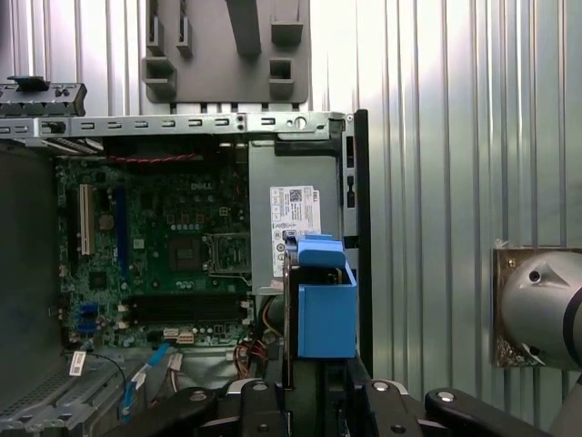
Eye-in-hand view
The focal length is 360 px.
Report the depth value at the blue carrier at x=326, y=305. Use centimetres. 11.9 centimetres
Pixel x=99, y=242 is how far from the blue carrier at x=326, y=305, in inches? 16.2 inches
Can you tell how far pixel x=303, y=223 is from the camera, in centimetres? 31.2 centimetres
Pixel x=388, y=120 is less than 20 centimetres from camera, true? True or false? False
